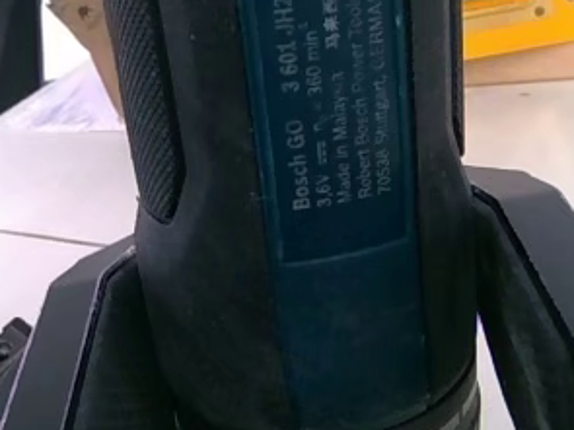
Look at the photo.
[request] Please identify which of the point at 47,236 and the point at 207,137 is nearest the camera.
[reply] point at 207,137
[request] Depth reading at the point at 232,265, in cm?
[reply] 7.1
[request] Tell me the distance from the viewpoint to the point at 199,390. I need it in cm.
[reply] 8.0
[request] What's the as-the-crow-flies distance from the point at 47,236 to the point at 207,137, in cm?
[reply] 37.9
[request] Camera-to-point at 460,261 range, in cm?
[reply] 7.8
